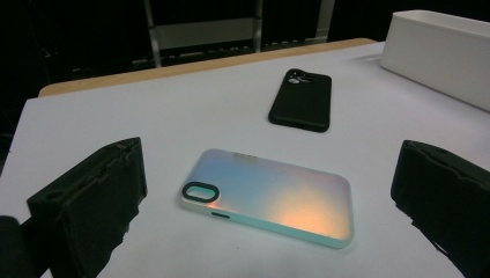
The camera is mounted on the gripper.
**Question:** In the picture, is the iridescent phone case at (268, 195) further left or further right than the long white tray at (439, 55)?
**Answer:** Left.

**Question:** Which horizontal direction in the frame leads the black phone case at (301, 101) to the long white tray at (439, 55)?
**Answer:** Right.

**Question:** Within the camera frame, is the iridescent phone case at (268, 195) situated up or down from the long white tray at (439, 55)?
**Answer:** Down.

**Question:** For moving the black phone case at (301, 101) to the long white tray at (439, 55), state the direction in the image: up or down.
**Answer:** Up.

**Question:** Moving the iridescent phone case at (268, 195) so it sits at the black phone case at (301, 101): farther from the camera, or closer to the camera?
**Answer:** Farther.

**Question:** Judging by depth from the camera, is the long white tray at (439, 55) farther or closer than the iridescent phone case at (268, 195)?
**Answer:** Farther.

